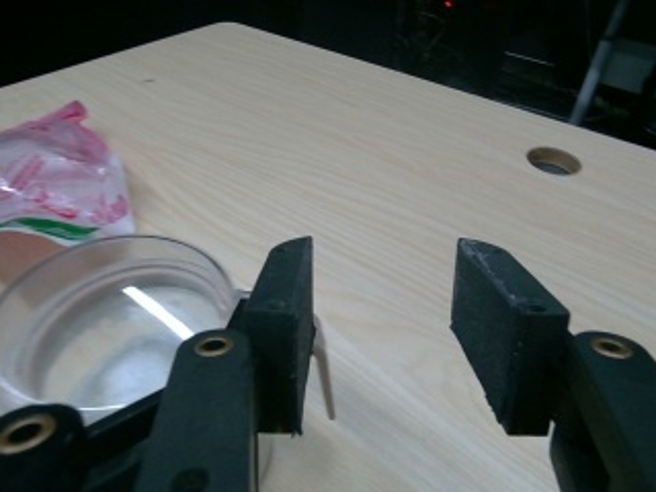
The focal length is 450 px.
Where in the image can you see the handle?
(320, 363)

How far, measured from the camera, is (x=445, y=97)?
1.665ft

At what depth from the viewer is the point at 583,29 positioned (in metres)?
1.61

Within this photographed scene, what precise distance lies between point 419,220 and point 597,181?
177 mm

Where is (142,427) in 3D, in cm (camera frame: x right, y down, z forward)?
(-2.7, 2.7, 6.6)

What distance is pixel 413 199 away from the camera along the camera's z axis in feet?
1.20

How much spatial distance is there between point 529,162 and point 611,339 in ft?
1.27

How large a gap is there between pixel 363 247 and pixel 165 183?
7.15 inches

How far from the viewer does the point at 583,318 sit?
0.898 ft

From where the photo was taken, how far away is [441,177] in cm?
38.8

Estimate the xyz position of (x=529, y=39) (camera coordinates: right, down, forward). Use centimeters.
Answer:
(89.4, -91.2, 192.4)

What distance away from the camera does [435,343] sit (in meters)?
0.26

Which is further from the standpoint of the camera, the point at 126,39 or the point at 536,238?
the point at 126,39

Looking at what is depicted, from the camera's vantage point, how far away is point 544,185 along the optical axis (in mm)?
379

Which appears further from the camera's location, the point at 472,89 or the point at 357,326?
the point at 472,89

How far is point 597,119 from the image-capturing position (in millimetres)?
1600

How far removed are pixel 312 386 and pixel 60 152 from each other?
24.9 cm

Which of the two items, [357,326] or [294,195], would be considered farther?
[294,195]
